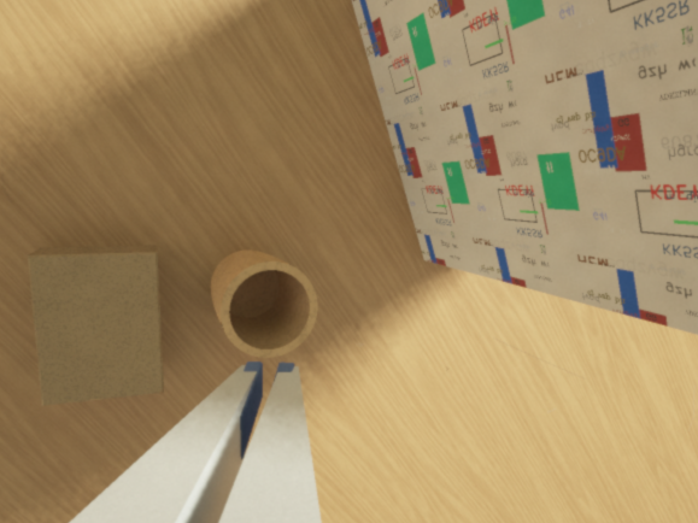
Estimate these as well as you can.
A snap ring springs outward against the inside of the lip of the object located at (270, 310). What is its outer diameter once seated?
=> 0.03 m.
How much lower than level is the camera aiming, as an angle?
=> 67°.
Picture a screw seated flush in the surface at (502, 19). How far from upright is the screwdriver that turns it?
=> 90°.
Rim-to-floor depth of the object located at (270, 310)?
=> 0.05 m.
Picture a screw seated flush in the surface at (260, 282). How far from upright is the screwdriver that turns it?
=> 0°.
